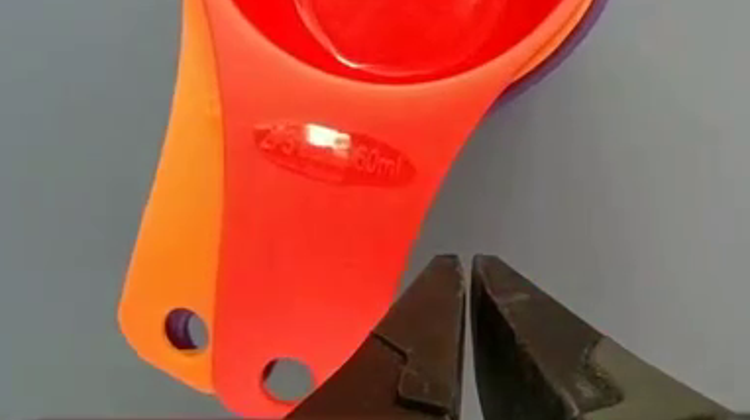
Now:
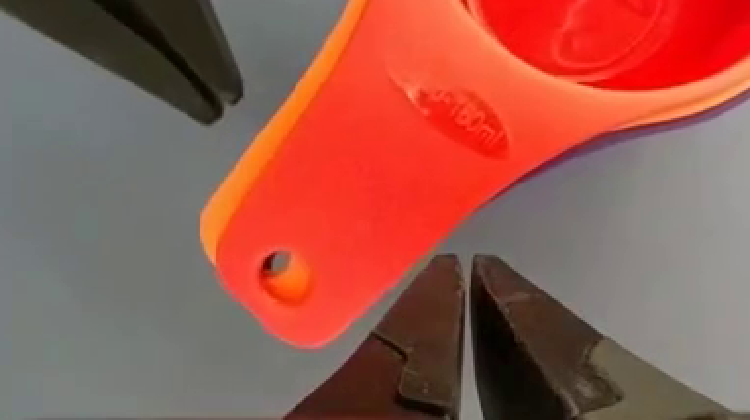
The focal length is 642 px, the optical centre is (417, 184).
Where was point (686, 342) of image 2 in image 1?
[604, 299]
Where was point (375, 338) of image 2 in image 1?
on the gripper
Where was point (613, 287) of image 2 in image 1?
[522, 261]
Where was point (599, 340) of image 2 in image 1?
on the gripper
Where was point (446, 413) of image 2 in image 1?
on the gripper
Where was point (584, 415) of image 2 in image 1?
on the gripper
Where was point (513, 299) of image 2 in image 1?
on the gripper
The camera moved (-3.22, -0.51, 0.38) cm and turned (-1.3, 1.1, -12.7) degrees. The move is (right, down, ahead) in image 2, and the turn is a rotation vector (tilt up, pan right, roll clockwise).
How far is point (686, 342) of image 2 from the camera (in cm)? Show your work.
In image 1: (604, 299)
Lens distortion: small
Without the rotation = (604, 299) rotated by (1.3, -1.1, 12.7) degrees = (562, 320)
Disparity in x = 562 − 686 = -124 px
Pixels from centre = 562 − 417 = 145 px
Depth = (focal length × move right − pixels from centre × move ahead) ÷ disparity = (642 × (-3.22) − 145 × 0.38) ÷ (-124) = (-2067.24 − 55.1) ÷ (-124) = -2122.34 ÷ (-124) = 17.1 cm
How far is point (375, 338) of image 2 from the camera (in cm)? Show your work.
In image 1: it moves with the camera, so can't triangulate
Depth ≈ 7.5 cm
